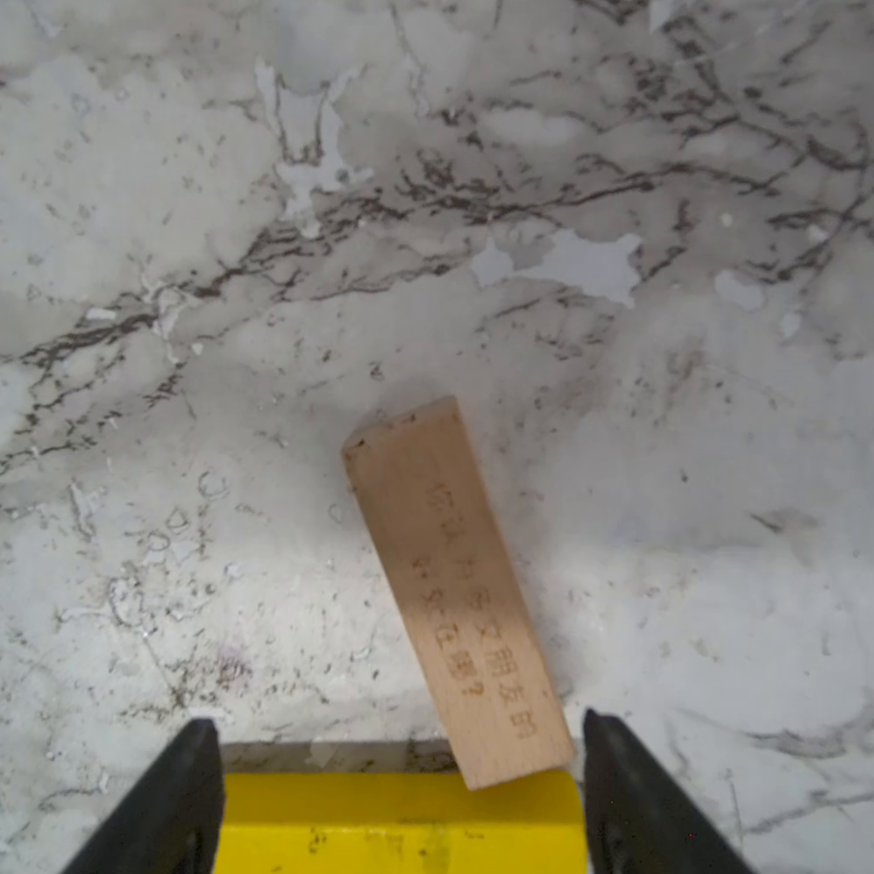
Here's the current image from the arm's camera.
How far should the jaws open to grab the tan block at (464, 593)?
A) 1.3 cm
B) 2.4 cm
B)
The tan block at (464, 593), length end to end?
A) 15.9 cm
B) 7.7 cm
B)
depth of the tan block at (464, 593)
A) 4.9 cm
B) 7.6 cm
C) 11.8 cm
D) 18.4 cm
C)
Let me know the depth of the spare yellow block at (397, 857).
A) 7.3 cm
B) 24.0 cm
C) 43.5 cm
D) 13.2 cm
D)
